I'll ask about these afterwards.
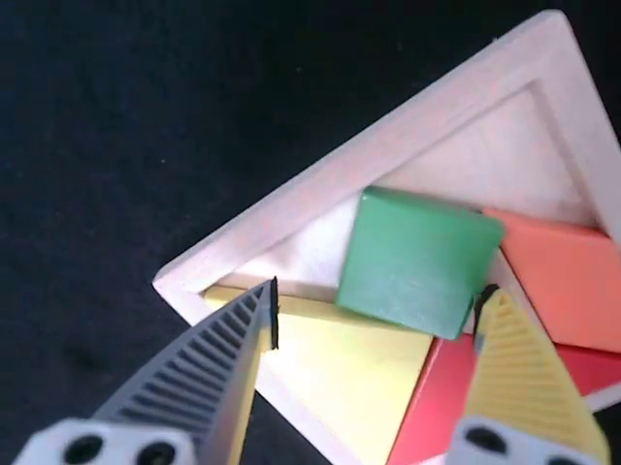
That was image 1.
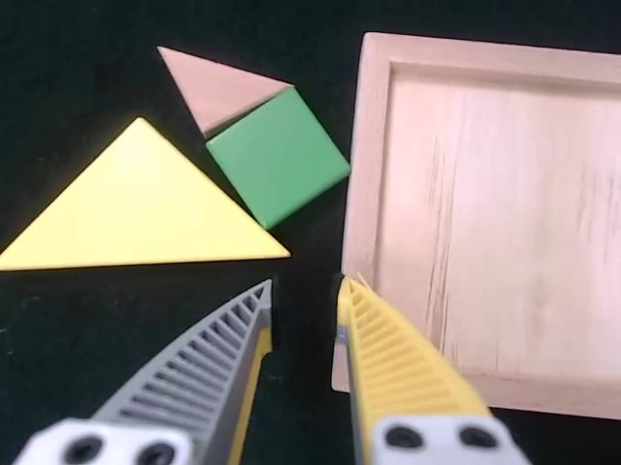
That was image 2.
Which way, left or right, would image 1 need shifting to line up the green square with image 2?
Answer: left
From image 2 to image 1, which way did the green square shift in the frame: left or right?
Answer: right
